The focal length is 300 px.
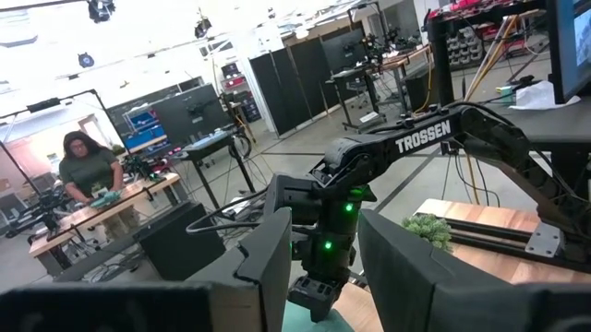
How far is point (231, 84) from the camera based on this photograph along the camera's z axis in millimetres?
5146

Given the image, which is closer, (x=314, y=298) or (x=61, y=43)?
(x=314, y=298)

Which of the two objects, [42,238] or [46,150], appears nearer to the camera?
[42,238]

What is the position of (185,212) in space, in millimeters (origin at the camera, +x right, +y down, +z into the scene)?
(-999, 387, 2640)

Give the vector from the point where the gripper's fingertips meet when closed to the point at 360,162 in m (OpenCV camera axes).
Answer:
(0.071, -0.027, 0.278)

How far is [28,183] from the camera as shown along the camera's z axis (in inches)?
114.02

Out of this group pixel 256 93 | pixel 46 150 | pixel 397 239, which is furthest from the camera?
pixel 256 93

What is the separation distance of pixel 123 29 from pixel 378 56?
374.6 cm

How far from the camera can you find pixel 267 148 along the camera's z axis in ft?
18.040

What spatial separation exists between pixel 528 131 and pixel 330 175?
804mm

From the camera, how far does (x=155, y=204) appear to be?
294.3 centimetres

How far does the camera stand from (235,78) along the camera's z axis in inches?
204.21

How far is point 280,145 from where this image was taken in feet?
17.616

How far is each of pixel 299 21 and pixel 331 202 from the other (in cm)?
541.6

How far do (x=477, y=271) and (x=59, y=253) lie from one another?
10.731 ft

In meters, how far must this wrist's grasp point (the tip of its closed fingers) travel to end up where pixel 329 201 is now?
0.291

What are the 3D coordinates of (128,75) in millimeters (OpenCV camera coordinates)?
(-2423, -1343, 4244)

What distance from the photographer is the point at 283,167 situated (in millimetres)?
4324

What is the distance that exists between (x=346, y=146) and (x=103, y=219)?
9.339 ft

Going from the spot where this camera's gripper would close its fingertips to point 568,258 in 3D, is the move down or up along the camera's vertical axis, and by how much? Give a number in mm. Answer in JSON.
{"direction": "down", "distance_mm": 164}

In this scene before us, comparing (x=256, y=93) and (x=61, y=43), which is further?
(x=256, y=93)

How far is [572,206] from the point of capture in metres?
0.541

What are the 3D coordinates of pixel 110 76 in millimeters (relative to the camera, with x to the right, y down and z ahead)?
(-2615, -1294, 4125)

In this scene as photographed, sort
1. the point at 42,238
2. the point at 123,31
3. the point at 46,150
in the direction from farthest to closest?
1. the point at 123,31
2. the point at 46,150
3. the point at 42,238

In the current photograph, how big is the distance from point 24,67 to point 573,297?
16.123ft

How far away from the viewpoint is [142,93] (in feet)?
14.339

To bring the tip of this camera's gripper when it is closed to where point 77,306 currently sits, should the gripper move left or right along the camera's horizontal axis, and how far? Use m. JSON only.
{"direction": "left", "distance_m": 0.037}
